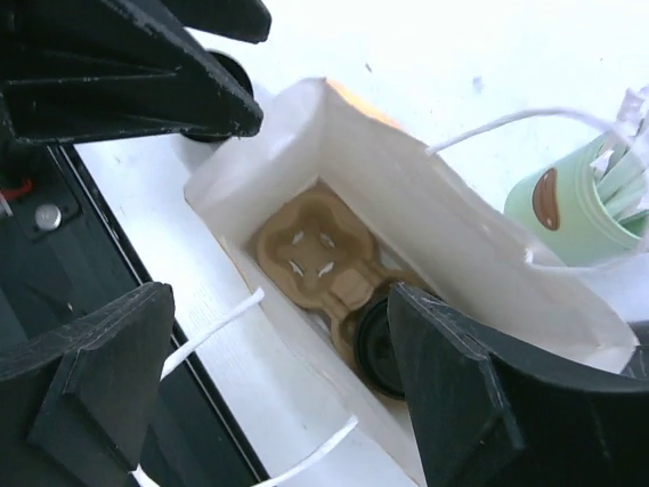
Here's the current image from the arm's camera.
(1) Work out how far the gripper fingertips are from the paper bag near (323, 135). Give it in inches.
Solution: approx 7.3 in
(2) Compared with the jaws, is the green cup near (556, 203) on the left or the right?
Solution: Should be right.
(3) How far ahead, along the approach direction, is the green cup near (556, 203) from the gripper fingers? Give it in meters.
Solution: Around 0.178 m forward.
